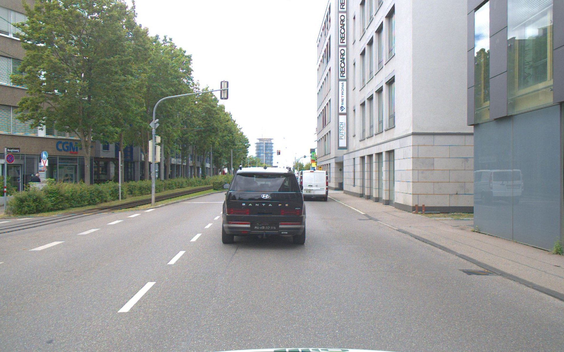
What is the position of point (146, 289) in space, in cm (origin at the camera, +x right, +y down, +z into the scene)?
(-192, 152, 652)

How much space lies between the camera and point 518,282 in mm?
7316

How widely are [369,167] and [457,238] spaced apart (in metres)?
19.0

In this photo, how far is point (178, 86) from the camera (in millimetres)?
43547

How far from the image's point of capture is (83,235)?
1320cm

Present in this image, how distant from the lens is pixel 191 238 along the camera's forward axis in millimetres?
11985

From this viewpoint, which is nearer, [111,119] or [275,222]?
[275,222]

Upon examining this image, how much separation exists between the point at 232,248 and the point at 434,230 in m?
7.12

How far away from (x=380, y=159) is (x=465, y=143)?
26.9 ft

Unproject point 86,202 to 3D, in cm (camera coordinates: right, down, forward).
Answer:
(-1105, 155, 2618)

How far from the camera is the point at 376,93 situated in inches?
1120

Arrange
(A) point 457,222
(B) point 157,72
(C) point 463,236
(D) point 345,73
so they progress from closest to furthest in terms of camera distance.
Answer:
(C) point 463,236 < (A) point 457,222 < (D) point 345,73 < (B) point 157,72

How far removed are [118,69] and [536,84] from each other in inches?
1028

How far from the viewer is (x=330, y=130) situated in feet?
173

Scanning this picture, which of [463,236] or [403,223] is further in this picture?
[403,223]

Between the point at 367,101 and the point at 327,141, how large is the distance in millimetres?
26854

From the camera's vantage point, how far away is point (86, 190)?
85.8 feet

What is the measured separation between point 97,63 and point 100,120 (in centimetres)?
393

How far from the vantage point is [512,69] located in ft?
39.0

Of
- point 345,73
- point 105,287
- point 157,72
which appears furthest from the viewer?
point 157,72

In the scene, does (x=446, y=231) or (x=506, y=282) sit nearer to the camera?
(x=506, y=282)

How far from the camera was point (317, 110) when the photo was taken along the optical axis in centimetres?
7124

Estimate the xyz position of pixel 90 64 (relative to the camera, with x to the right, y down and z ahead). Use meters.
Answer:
(-11.36, -6.01, 27.45)
